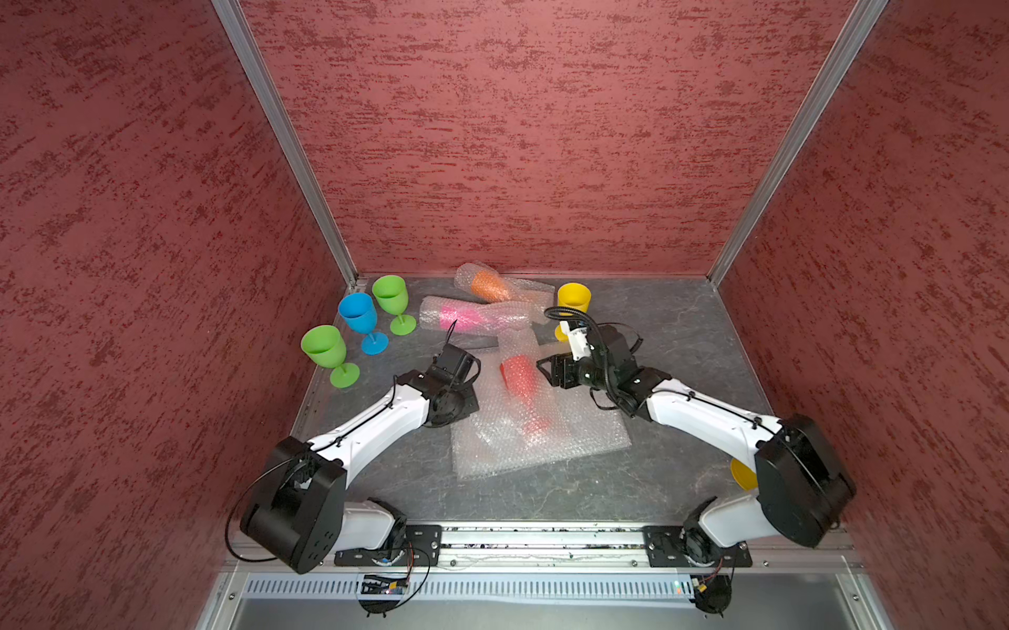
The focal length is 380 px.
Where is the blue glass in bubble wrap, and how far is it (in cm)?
(355, 308), 99.4 cm
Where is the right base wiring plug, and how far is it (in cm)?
(710, 591), 72.2 cm
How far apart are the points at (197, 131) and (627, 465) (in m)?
1.065
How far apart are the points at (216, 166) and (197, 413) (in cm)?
45.4
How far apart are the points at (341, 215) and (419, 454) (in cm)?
69.9
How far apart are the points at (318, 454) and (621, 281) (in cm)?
100.5
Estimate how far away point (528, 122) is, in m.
0.873
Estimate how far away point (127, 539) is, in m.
0.550
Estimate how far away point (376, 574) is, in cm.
73.5
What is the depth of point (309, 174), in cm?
97.1
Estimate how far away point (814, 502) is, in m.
0.433
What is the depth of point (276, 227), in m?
0.885
